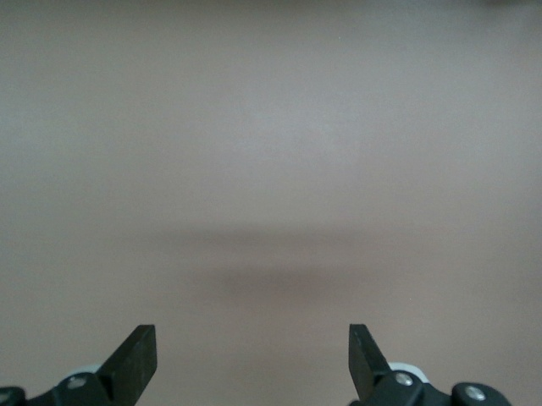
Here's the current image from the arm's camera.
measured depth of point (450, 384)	57 centimeters
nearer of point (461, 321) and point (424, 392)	Point (424, 392)
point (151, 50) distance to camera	52 centimeters
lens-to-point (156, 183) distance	55 centimeters
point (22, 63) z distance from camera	53 centimeters
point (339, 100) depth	53 centimeters
